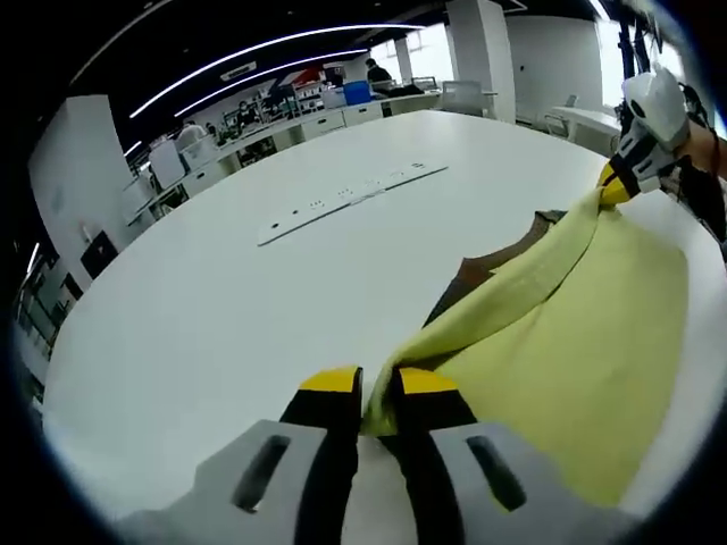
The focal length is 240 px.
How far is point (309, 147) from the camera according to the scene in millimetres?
648

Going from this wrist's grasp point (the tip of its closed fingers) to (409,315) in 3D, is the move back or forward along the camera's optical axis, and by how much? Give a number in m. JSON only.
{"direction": "forward", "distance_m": 0.039}

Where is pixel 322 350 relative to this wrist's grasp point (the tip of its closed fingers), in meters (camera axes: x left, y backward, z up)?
(0.033, -0.030, -0.006)

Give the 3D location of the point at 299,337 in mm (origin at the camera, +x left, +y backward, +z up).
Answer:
(55, -165, -52)

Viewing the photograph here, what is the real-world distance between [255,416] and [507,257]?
0.224m

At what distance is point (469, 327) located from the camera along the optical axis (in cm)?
12.8

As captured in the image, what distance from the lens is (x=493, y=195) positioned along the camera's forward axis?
0.856ft

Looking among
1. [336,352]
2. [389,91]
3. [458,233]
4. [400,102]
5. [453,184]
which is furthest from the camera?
[400,102]

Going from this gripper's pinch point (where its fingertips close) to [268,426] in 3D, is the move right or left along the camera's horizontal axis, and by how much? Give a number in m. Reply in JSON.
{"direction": "left", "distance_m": 0.031}

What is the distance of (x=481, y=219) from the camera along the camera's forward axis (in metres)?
0.229

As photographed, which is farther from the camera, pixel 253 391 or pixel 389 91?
pixel 389 91

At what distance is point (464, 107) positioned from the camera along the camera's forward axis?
6.624 ft

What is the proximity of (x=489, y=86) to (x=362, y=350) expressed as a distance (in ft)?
14.333

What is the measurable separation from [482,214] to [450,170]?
0.130 metres

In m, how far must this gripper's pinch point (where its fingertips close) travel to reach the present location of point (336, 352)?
0.035

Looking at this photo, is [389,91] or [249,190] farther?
[389,91]

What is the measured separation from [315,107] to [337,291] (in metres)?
5.580

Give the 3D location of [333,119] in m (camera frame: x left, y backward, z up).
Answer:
(0.371, -1.858, 1.336)

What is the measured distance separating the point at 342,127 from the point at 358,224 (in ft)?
6.913

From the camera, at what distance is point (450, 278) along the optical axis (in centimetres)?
18.0

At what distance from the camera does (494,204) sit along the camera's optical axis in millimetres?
245

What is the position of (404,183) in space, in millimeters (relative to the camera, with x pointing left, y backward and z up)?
(-43, -325, 119)

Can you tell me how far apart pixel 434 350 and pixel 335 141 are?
665 mm

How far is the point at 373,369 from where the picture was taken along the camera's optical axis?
0.138 meters

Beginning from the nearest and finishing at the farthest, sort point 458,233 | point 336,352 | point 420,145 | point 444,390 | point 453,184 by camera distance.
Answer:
point 444,390 → point 336,352 → point 458,233 → point 453,184 → point 420,145

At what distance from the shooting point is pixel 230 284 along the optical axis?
0.228m

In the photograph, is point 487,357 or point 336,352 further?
point 336,352
